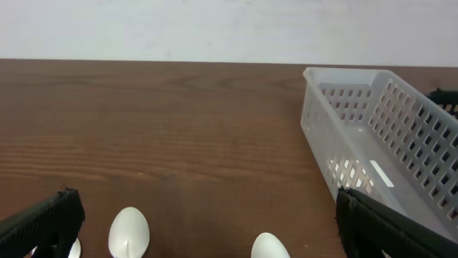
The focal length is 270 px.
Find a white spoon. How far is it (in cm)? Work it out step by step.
Location: (130, 232)
Opposite edges: (109, 232), (149, 232)
Apparent size = 149 − 109 = 40 px
Physical size ≈ 3.7 cm
Distance from the camera = focal length × physical size ÷ apparent size = 270 × 3.7 ÷ 40 = 25.0 cm
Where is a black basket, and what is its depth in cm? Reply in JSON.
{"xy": [455, 101], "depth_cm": 34.5}
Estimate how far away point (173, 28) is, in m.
0.567
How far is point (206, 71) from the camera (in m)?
0.570
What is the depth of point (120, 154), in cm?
35.3
